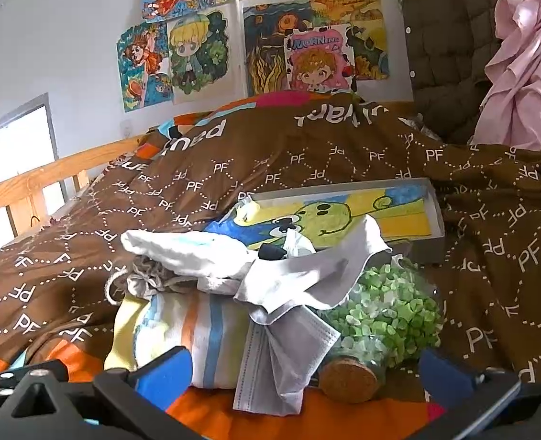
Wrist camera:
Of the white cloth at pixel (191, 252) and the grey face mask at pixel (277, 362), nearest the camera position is the grey face mask.
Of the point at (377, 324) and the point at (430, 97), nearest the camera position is the point at (377, 324).
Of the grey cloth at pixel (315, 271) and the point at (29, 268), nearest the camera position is the grey cloth at pixel (315, 271).
